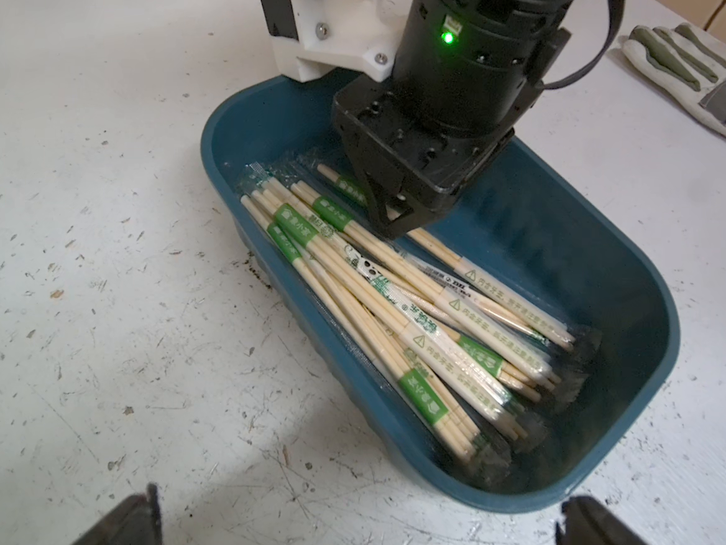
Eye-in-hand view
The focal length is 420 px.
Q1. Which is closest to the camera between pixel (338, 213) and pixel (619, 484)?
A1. pixel (619, 484)

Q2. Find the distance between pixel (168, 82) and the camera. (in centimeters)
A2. 33.6

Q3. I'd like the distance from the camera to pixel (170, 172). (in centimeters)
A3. 28.9

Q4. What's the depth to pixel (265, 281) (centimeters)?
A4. 25.6

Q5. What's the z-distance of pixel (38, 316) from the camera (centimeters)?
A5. 22.7

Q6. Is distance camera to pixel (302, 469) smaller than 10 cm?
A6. no

